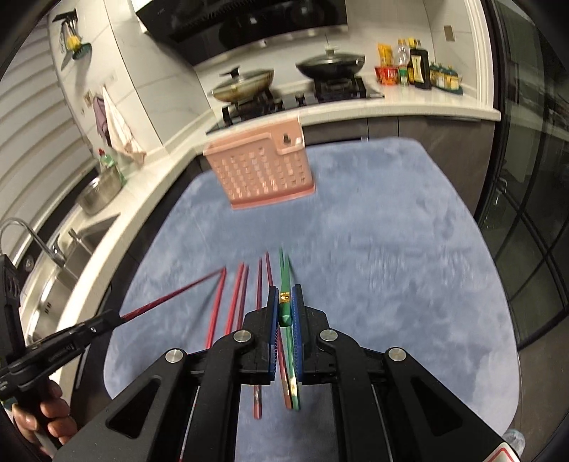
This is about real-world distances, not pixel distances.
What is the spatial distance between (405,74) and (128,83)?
4.211ft

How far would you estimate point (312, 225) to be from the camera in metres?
0.377

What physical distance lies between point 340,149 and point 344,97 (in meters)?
0.392

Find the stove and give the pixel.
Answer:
[295, 96]

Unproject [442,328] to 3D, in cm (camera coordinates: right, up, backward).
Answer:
(18.9, -10.8, -20.0)

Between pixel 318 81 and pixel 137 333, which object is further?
pixel 318 81

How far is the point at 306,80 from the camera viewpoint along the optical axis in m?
1.020

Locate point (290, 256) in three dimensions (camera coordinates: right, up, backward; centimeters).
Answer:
(0.7, -2.6, -34.4)

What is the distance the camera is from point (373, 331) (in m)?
0.231

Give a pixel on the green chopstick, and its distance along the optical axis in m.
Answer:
(285, 277), 0.314 m

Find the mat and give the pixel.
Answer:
[391,249]

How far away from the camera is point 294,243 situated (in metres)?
0.360

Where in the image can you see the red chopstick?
[170, 296]

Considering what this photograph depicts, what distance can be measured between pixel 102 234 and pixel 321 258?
649 millimetres

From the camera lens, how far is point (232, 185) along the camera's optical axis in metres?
0.427

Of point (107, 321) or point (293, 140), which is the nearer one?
point (107, 321)

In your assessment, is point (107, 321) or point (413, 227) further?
point (413, 227)

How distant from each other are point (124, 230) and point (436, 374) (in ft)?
2.238

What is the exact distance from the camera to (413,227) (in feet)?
1.026

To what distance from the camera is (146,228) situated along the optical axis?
1.819 ft

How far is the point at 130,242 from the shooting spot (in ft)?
1.575
